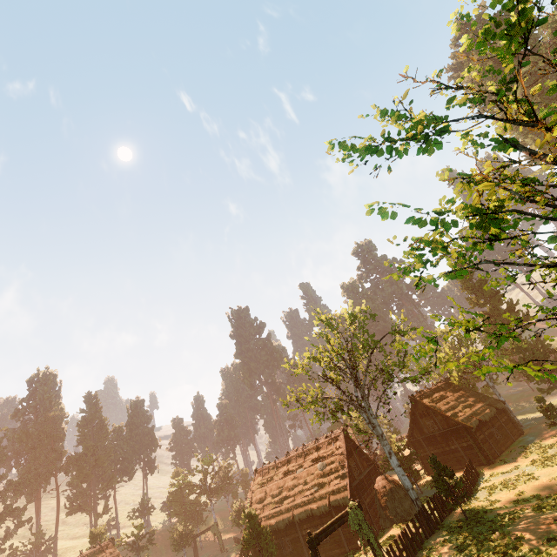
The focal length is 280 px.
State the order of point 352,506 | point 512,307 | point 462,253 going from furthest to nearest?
1. point 512,307
2. point 352,506
3. point 462,253

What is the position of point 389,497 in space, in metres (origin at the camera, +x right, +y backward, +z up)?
(8.95, -22.47, -17.66)

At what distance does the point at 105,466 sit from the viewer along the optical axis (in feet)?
213

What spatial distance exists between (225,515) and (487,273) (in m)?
81.1

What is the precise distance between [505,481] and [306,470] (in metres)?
16.5

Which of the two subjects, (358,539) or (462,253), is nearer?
(462,253)

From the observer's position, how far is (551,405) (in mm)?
26203

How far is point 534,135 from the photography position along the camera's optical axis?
5291cm

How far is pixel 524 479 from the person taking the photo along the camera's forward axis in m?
20.9

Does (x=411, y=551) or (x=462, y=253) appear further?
(x=411, y=551)

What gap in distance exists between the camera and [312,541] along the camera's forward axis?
13391mm

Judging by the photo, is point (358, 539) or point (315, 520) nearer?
point (358, 539)

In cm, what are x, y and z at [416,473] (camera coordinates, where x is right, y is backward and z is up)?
(1441, -2909, -2032)

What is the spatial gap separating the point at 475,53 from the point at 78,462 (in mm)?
120620

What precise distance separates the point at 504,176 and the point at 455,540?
66.7ft

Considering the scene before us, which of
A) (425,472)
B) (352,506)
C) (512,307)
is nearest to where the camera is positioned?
(352,506)

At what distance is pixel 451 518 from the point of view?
731 inches

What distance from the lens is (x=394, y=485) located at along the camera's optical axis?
23125 millimetres

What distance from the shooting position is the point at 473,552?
531 inches

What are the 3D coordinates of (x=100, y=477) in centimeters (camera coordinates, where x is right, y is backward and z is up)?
(-4046, -6331, -4521)

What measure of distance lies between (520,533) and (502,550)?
68.4 inches

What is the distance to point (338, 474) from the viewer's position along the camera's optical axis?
2525cm

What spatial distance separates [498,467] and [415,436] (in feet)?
30.8
